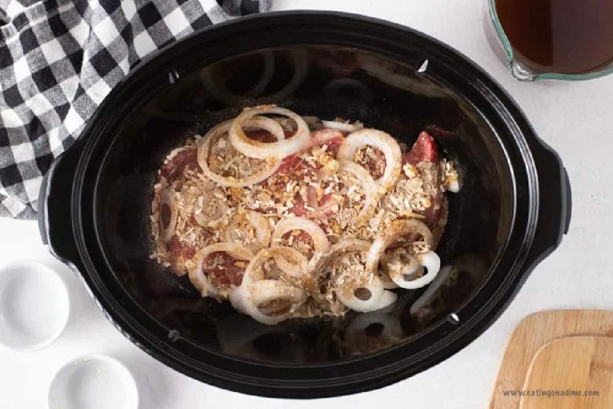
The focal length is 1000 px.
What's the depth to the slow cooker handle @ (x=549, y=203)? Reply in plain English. Close to 672 millimeters.
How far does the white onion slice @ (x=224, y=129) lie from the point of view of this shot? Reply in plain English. Close to 760 millimeters.
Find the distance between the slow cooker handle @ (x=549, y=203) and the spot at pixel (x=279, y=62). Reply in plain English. ~215 millimeters
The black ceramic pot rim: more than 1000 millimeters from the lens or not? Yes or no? No
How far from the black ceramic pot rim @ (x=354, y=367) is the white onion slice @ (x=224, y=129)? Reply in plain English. Estimated: 209 millimeters.
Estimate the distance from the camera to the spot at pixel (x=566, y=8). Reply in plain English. Somewhere near 729 millimeters.
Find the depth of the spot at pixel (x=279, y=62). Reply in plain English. It's roughly 717 millimeters from the lens.
